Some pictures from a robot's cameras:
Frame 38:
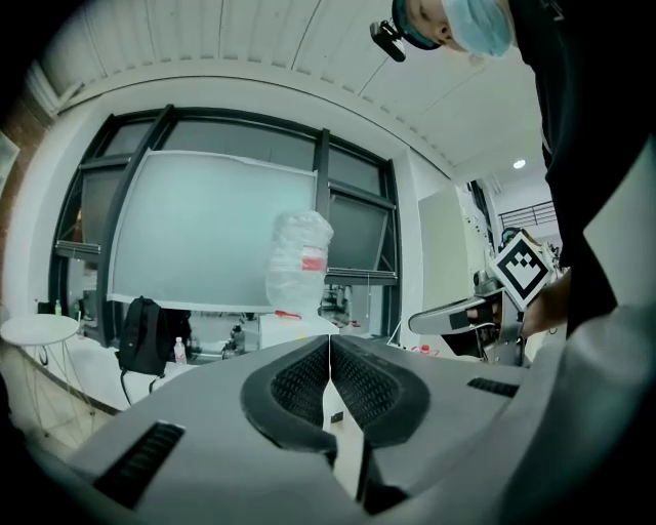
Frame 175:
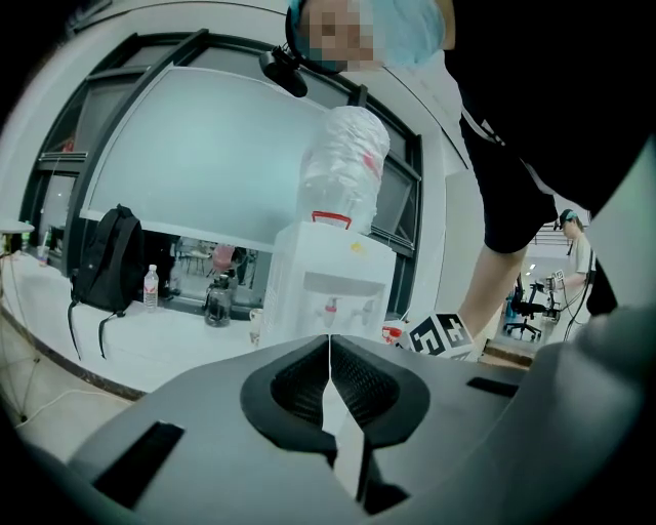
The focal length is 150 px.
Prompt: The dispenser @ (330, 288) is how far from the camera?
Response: It's about 1.2 feet away.

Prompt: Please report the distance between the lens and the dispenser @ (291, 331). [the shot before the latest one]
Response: Roughly 1.8 feet from the viewpoint.

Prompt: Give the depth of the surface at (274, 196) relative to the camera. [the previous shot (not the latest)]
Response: 4.2 feet or so.

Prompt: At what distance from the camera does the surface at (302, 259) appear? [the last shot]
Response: Its depth is about 1.0 feet.

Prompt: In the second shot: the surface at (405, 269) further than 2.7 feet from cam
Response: Yes

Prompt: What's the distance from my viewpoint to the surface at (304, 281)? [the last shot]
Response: I'd estimate 1.1 feet.

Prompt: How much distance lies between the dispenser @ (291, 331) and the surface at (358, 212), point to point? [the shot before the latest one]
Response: I get 4.5 feet.

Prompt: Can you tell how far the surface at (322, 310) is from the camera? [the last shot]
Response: It's about 1.2 feet away.

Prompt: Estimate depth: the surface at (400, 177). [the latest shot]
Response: That's 4.8 feet.

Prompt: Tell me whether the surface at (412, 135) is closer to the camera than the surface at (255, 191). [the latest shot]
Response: No

